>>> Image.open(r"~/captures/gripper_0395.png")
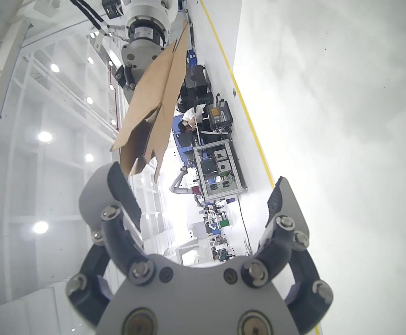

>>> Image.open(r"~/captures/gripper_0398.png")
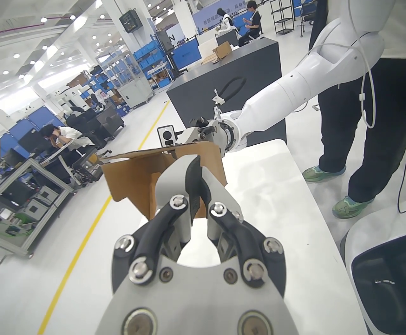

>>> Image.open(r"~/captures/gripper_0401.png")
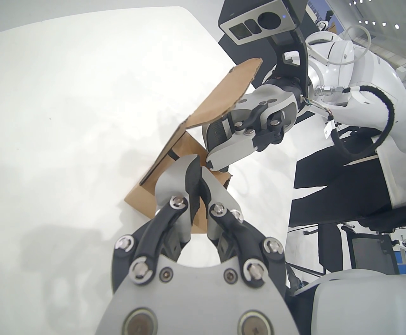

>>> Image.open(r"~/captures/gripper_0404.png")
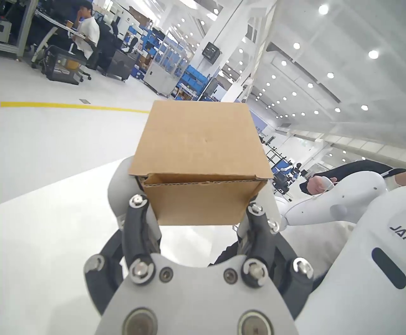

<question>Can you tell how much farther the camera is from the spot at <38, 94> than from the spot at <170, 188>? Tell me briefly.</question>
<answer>That's about 157.8 cm.</answer>
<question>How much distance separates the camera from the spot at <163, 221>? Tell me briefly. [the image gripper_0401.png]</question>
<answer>About 7.8 cm.</answer>
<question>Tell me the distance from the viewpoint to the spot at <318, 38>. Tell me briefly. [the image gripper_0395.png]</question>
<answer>The spot at <318, 38> sits about 21.9 cm away.</answer>
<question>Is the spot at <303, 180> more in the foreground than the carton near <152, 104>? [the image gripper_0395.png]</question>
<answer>No</answer>
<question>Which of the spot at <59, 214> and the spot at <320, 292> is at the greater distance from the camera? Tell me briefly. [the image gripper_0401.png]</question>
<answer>The spot at <320, 292>, it's more distant.</answer>
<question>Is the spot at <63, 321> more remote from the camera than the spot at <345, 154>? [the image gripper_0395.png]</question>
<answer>Yes</answer>
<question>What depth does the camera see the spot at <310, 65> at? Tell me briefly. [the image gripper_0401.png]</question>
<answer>Close to 18.3 cm.</answer>
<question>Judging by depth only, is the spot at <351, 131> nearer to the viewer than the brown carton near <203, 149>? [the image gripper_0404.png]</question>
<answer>No</answer>
